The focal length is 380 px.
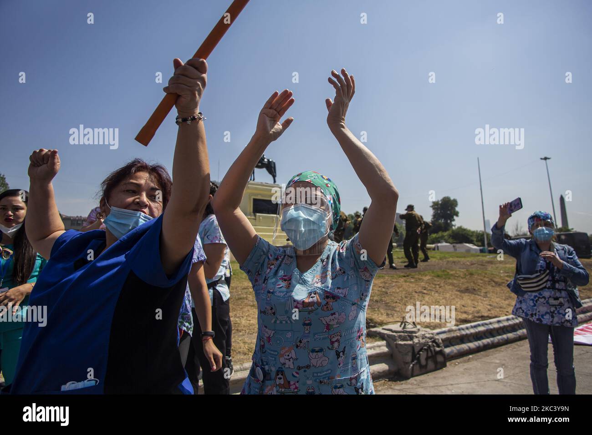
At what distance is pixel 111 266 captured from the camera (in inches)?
56.1

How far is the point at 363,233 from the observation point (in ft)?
6.40

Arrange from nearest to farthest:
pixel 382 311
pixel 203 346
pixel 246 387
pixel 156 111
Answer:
pixel 156 111 → pixel 246 387 → pixel 203 346 → pixel 382 311

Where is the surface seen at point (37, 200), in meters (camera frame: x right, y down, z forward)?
(-1.37, -0.09, 1.99)

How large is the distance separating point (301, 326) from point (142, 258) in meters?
0.86

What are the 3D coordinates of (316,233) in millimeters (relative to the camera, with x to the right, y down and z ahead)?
(113, 88, 2100)

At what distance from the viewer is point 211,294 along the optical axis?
323 cm

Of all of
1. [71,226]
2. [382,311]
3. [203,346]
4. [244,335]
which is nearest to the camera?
[203,346]

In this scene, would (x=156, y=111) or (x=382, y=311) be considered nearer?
(x=156, y=111)

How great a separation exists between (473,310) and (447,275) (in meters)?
3.08

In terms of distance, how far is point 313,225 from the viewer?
6.91 ft

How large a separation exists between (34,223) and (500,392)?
4.85 m

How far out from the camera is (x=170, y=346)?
5.12 feet

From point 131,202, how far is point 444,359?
16.0ft

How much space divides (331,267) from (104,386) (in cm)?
115

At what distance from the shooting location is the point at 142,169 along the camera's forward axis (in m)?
1.90

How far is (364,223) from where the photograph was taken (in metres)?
1.98

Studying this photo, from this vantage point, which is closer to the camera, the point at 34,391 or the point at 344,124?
the point at 34,391

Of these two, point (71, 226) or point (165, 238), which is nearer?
point (165, 238)

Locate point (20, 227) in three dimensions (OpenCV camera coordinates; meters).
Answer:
(-2.47, 0.09, 3.36)

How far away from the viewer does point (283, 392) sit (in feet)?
5.95

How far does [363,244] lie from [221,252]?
1.60 meters

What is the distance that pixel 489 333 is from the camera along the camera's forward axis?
628cm
